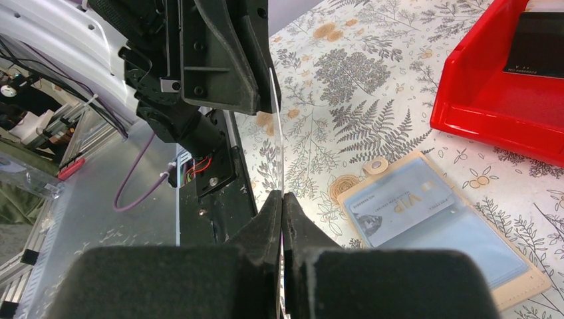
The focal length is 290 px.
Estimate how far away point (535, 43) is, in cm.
28.9
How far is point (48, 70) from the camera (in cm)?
61.8
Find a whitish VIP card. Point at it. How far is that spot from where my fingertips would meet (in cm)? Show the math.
Where the fingertips would meet: pixel (283, 198), depth ≈ 14.9 cm
Whitish VIP card: pixel (410, 194), depth ≈ 28.7 cm
Forward = object depth - fingertip depth = 28.7 - 14.9 = 13.8 cm
Right of the fingertips ≈ 12.6 cm
Down from the fingertips ≈ 1.3 cm
Distance = sqrt(forward^2 + right^2 + down^2) = sqrt(13.8^2 + 12.6^2 + 1.3^2) = 18.7 cm
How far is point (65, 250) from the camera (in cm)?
56.5
